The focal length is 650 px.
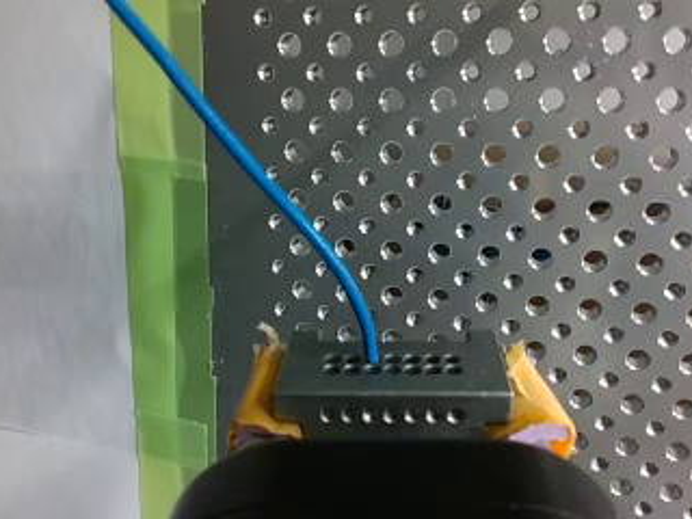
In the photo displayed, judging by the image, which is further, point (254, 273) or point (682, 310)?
point (254, 273)

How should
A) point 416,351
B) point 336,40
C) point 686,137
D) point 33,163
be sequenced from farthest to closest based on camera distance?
point 33,163, point 336,40, point 686,137, point 416,351

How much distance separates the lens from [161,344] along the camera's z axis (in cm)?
31.3

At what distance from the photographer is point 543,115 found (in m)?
0.239

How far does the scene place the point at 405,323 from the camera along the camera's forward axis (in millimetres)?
277

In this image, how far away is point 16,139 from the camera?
306mm

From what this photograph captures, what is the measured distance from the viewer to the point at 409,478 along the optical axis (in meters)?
0.075

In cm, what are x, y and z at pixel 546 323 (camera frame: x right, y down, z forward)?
(8.1, 2.6, 26.1)

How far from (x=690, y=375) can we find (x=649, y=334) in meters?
0.024

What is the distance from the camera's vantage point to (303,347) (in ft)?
0.401

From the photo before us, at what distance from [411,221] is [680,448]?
0.484ft

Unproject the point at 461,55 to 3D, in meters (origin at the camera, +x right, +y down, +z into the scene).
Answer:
(0.043, -0.075, 0.240)

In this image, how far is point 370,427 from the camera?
11.0 cm

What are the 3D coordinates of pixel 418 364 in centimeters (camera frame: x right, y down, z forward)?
(1.3, 1.9, 11.5)

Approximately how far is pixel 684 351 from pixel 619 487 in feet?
0.231

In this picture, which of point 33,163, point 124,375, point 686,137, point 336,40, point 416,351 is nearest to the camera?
point 416,351

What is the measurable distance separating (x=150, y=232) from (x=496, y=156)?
6.11 inches

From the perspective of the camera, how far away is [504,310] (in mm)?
264

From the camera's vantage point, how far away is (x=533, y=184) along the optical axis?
0.809 feet

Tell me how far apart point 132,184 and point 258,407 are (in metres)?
0.201

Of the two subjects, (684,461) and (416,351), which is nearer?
(416,351)

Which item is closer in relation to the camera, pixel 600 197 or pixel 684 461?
pixel 600 197

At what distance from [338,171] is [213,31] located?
0.073 meters
